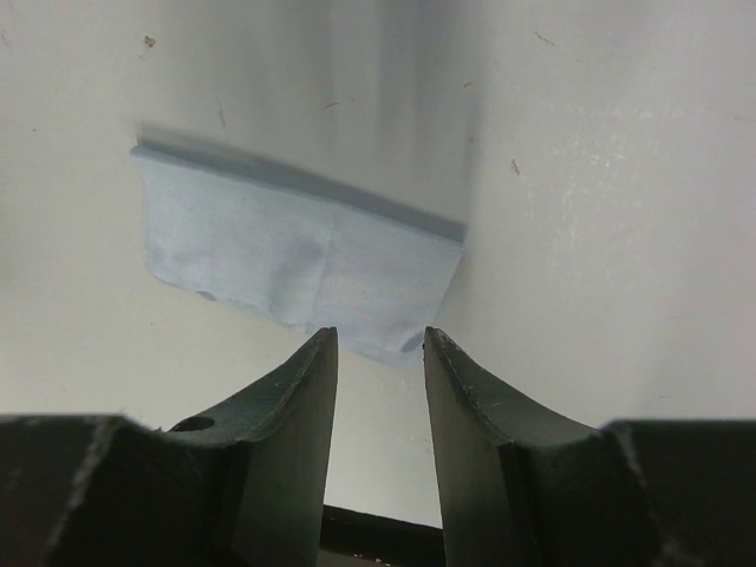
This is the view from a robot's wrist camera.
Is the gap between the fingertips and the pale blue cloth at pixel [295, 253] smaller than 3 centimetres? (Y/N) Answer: N
